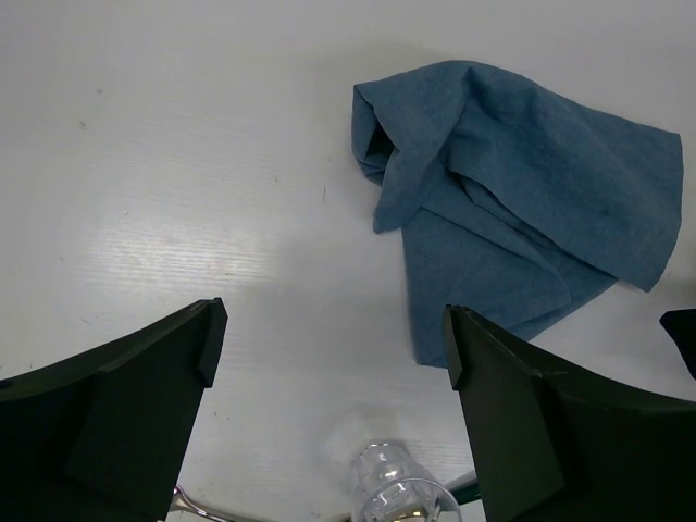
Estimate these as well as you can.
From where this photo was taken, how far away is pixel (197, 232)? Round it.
38 centimetres

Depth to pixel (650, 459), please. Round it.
5 centimetres

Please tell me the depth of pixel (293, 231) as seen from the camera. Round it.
39 centimetres

